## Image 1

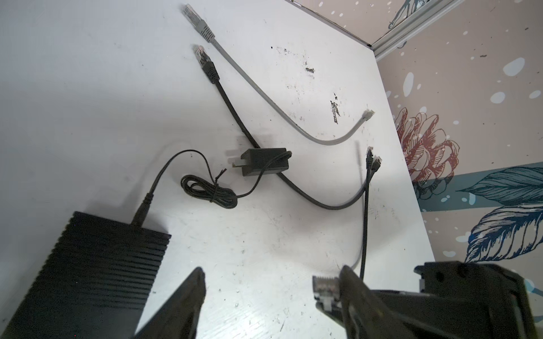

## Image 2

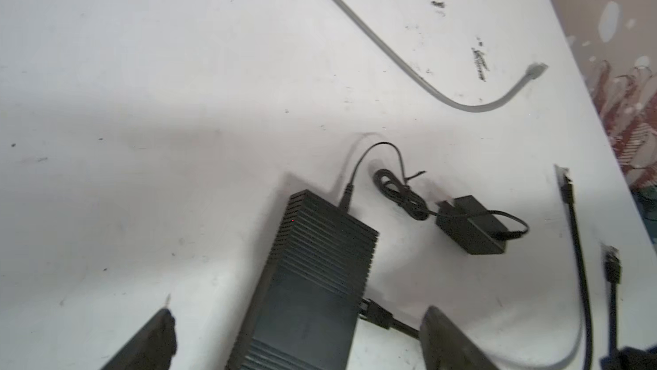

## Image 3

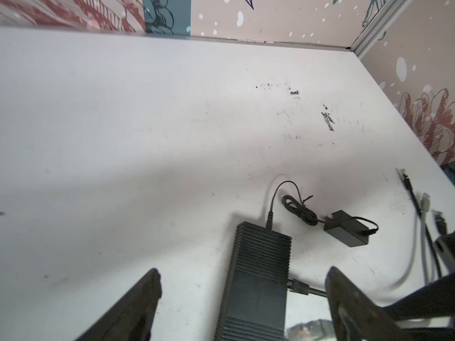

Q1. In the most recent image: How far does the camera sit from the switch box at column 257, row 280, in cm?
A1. 20.7 centimetres

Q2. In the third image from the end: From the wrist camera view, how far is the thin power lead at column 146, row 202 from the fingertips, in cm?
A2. 13.0 centimetres

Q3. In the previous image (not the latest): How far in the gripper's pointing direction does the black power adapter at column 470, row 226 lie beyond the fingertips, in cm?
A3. 14.0 centimetres

